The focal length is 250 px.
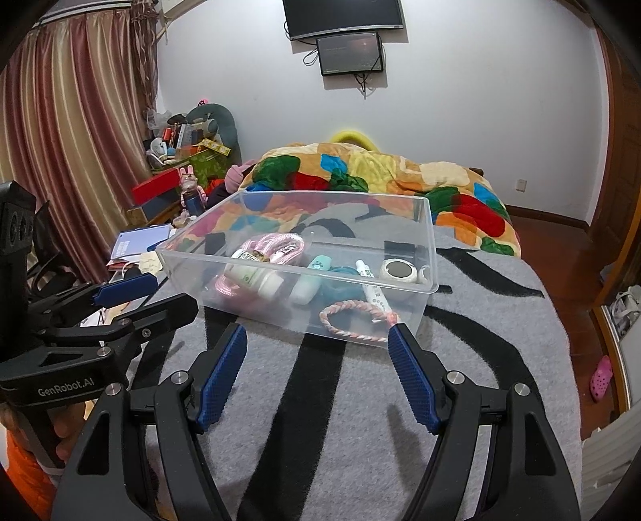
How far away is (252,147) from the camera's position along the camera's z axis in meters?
1.764

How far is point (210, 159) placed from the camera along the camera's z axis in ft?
5.203

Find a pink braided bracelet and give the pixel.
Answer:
(357,319)

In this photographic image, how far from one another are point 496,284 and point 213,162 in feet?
6.167

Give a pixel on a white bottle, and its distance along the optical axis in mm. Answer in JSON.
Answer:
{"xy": [254, 277], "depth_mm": 190}

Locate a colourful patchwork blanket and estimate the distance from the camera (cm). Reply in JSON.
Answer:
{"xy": [381, 172], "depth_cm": 79.2}

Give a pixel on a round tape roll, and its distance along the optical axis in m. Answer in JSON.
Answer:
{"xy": [399, 269], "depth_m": 0.236}

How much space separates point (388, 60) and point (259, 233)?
5.074 feet

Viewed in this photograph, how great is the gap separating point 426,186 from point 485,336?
25.72 inches

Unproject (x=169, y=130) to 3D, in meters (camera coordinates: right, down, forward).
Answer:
(-1.200, -1.118, 1.559)

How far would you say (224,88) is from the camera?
1463 millimetres

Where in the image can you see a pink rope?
(281, 243)

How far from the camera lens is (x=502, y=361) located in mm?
150

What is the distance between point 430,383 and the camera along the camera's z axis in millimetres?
72

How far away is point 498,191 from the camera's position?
4.650 ft

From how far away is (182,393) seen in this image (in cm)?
6.7

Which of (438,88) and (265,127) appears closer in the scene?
(438,88)

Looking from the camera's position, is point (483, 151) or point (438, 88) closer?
point (438, 88)

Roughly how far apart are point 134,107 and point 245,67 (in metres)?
0.964

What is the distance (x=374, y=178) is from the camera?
799 mm

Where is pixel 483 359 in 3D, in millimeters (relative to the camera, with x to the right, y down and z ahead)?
(138, 76, 158)

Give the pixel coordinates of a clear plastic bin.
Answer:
(431, 241)

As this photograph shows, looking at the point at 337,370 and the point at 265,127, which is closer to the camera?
the point at 337,370
